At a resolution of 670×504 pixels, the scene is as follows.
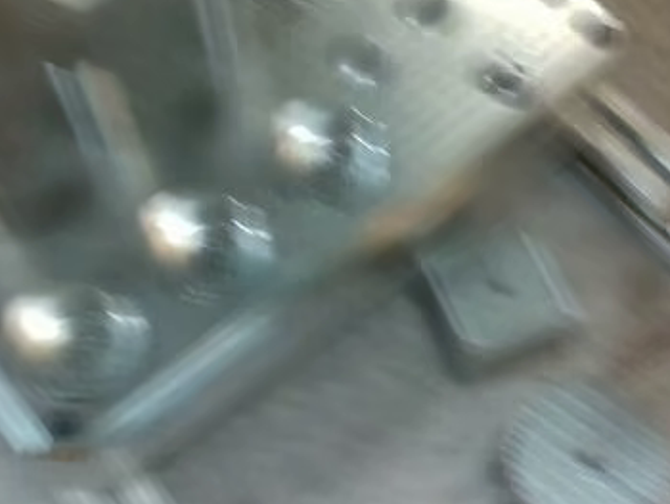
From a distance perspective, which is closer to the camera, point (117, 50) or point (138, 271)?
point (138, 271)

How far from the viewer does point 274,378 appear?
1.351 feet

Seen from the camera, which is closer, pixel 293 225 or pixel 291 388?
pixel 293 225

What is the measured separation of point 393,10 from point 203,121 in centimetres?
7.7

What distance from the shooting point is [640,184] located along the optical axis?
41.7cm

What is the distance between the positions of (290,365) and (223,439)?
0.118ft

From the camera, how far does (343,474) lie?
0.394m

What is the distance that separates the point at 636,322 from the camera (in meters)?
0.416

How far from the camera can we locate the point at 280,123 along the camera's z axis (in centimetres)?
39.2

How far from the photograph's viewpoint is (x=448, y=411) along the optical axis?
0.403m

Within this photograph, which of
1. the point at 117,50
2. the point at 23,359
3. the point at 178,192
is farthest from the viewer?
the point at 117,50

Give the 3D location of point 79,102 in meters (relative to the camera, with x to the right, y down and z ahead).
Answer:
(-0.083, -0.048, 0.382)

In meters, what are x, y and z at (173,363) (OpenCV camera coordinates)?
(-0.050, 0.034, 0.355)

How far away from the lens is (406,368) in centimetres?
41.2

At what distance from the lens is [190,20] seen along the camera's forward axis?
1.349ft

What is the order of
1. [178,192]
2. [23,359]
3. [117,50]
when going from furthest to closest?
1. [117,50]
2. [178,192]
3. [23,359]

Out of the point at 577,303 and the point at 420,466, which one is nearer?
the point at 420,466

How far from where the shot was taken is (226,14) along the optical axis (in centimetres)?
41.2

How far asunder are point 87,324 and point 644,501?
18.1 cm

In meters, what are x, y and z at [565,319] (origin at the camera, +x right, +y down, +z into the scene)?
(0.077, 0.022, 0.387)

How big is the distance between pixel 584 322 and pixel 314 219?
0.110 metres

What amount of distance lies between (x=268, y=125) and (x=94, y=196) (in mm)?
62

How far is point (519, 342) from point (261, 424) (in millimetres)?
94
